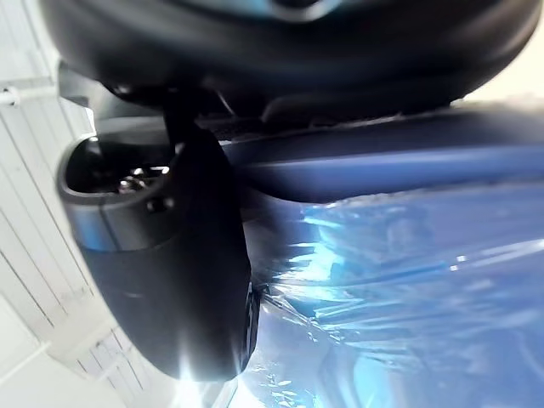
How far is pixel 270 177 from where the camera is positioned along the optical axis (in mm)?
71

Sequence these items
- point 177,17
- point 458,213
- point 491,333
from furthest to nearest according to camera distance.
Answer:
1. point 491,333
2. point 458,213
3. point 177,17

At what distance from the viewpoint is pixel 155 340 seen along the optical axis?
6.6 cm

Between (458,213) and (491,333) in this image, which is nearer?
(458,213)

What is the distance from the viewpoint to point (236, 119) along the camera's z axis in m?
0.064

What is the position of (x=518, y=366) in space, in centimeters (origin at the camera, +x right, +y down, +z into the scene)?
(8.4, 5.5, 8.7)

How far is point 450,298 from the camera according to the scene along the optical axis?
0.075 metres

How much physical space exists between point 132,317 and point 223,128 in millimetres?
53

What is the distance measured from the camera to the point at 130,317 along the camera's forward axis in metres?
0.064

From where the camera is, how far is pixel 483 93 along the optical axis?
6.5 cm

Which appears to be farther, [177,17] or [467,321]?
[467,321]

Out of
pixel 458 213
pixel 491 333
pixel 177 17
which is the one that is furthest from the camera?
pixel 491 333

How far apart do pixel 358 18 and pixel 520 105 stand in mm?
53

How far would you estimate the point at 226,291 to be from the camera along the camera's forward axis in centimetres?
6.7

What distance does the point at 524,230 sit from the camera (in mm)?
62

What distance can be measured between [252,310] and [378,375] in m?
0.062

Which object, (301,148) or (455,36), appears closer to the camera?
(455,36)

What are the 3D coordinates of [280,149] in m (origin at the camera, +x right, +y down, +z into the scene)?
(0.001, -0.016, 0.071)

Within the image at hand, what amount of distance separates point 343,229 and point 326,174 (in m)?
0.017

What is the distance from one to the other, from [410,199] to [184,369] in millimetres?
75

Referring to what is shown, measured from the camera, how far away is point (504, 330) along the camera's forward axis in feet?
0.259

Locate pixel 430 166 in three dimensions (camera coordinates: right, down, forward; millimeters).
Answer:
(35, -9, 59)

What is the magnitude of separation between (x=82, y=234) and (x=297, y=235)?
0.052m
